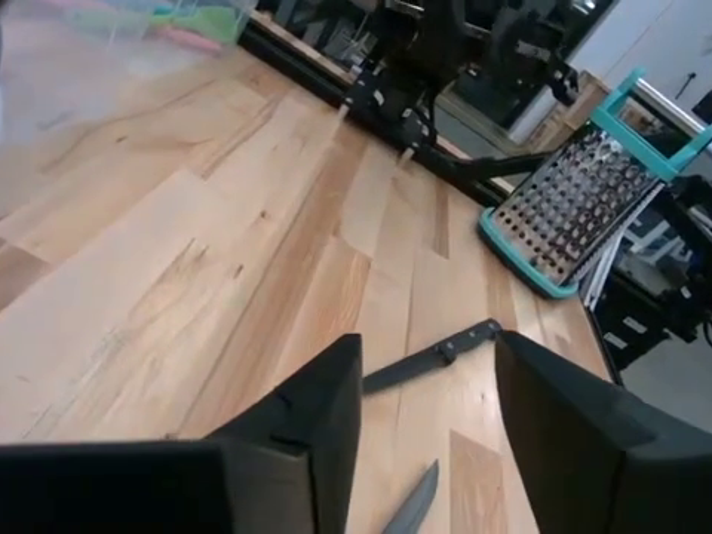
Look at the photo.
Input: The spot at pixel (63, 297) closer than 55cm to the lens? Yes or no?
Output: yes
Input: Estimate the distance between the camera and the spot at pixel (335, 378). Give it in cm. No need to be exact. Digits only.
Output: 8
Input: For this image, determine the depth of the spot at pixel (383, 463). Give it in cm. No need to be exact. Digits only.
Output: 29
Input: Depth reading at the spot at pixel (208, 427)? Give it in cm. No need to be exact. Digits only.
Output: 25
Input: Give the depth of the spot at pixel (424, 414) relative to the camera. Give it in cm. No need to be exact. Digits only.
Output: 34
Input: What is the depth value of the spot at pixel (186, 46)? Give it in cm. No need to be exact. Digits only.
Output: 51
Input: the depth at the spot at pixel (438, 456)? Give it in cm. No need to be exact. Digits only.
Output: 32
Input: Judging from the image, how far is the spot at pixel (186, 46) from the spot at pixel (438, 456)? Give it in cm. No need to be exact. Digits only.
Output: 46
